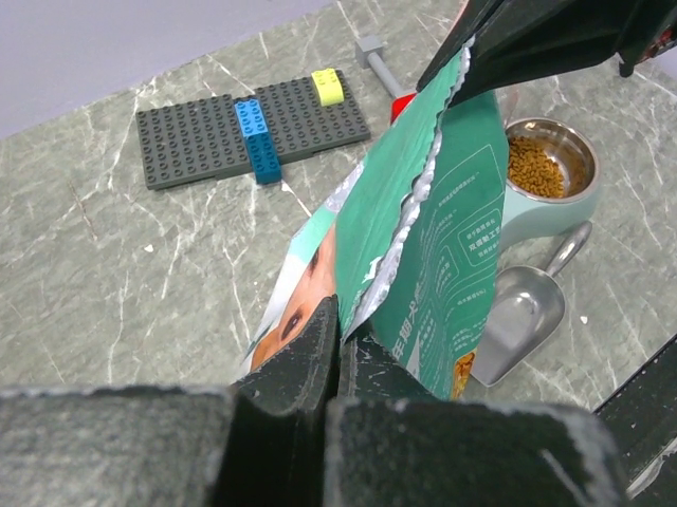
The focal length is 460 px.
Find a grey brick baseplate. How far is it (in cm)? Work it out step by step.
Pixel: (189, 132)
Edge pixels: (142, 153), (359, 108)
Apparent size = √((359 − 142)² + (153 − 108)²) = 222 px
Real size ≈ 28.5 cm
Depth = focal length × real size / apparent size = 460 × 28.5 / 222 = 59.1 cm
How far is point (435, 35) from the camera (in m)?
0.734
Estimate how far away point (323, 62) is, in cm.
69.2
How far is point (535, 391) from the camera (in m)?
0.467
